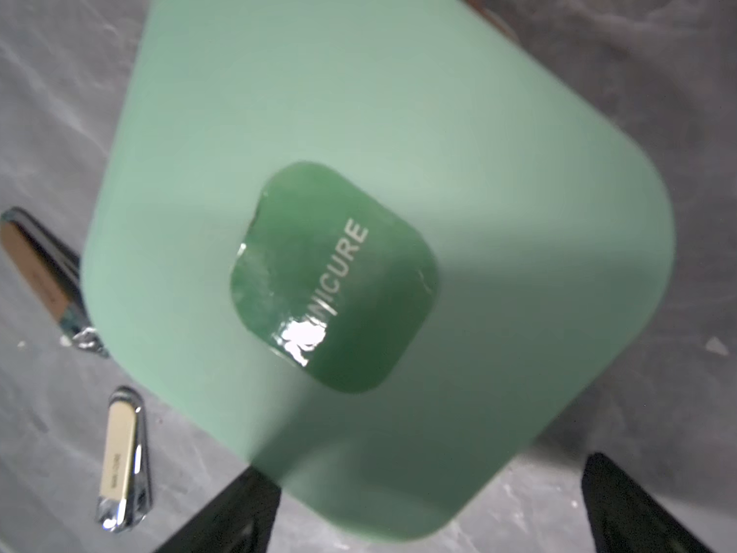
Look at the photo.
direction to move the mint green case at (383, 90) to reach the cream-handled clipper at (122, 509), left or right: left
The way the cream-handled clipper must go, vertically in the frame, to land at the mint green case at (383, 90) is up.
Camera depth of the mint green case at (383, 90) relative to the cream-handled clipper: closer.
